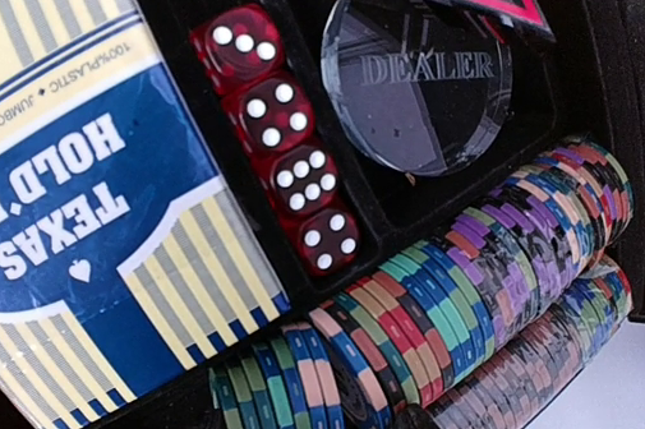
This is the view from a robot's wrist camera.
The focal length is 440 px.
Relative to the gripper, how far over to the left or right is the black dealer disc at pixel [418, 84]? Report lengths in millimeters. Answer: right: 29
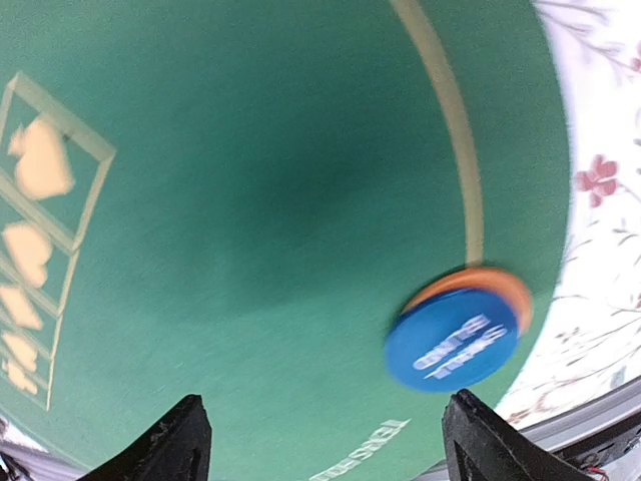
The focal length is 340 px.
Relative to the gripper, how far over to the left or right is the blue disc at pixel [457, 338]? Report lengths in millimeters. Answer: right: 44
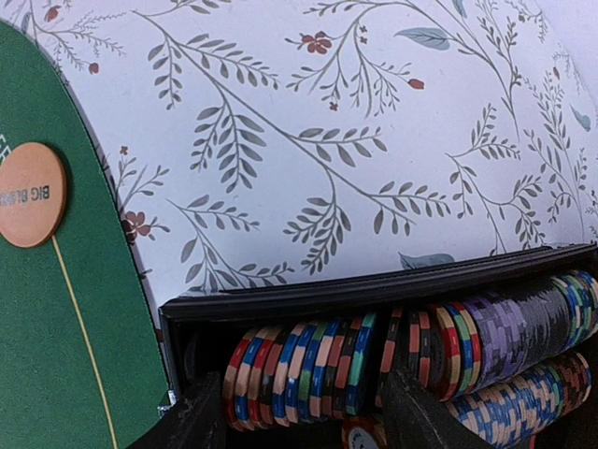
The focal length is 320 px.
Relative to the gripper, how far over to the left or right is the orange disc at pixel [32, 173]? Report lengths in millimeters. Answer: left: 123
